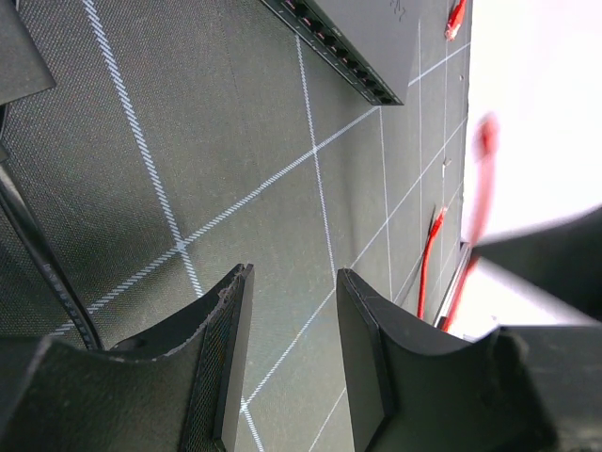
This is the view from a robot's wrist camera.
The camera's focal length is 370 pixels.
(1) What's the camera's distance to the spot at (306, 155)? Round it. Reply in plain English.
Solution: Depth: 0.22 m.
(2) Estimate the distance between the camera and the spot at (156, 269). Round it. Reply in plain English.
Solution: About 0.14 m from the camera.
(3) camera to the spot at (139, 238) distance pls
Round it. Reply in plain English.
Solution: Maybe 0.14 m.
(4) What distance is the spot at (7, 304) from the camera at? Round it. Reply in plain English.
Solution: Depth: 0.10 m.
